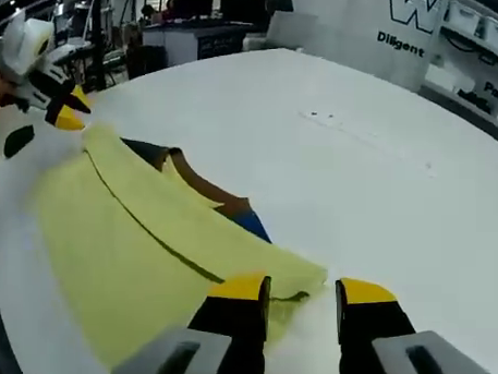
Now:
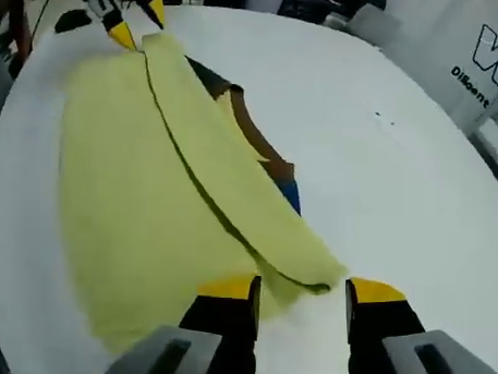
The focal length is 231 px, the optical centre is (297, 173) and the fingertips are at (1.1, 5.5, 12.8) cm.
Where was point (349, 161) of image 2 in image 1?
[300, 171]
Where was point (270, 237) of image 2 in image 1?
[246, 268]
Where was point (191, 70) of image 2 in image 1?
[130, 150]
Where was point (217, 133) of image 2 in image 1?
[169, 198]
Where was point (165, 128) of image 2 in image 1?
[126, 211]
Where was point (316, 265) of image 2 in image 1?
[293, 278]
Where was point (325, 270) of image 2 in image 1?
[303, 280]
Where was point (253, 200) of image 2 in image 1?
[220, 243]
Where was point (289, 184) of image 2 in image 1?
[248, 217]
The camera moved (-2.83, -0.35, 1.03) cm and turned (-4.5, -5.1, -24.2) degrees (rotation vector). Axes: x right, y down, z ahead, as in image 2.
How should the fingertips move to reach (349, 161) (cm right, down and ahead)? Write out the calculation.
In image 1: (300, 171)
Lens distortion: small
Without the rotation = (300, 171) rotated by (4.5, 5.1, 24.2) degrees = (324, 159)
Parallax in x = 324 - 349 = -25 px
Pixels from centre = 324 - 297 = 27 px
Depth = (focal length * move right - pixels from centre * move ahead) / parallax = (231 * (-2.83) - 27 * 1.03) / (-25) = (-653.73 - 27.81) / (-25) = -681.54 / (-25) = 27.3 cm
Right of the camera = (x - centre x) * depth / focal length = (349 - 297) * 27.3 / 231 = 6.1 cm
Down from the camera = (y - centre y) * depth / focal length = (161 - 173) * 27.3 / 231 = -1.4 cm
Offset = (right, down, depth) - fingertips = (6.1, -1.4, 27.3) - (1.1, 5.5, 12.8) = (5.0, -6.9, 14.5) cm
Would the fingertips close on that exact spot? no
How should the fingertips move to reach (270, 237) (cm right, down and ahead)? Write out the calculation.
In image 1: (246, 268)
Lens distortion: too large to triangulate
Estimated depth: about 16.5 cm
Right of the camera = (x - centre x) * depth / focal length = (270 - 297) * 16.5 / 231 = -1.9 cm
Down from the camera = (y - centre y) * depth / focal length = (237 - 173) * 16.5 / 231 = 4.6 cm
Offset = (right, down, depth) - fingertips = (-1.9, 4.6, 16.5) - (1.1, 5.5, 12.8) = (-3.0, -0.9, 3.7) cm
Would the fingertips close on that exact spot? no
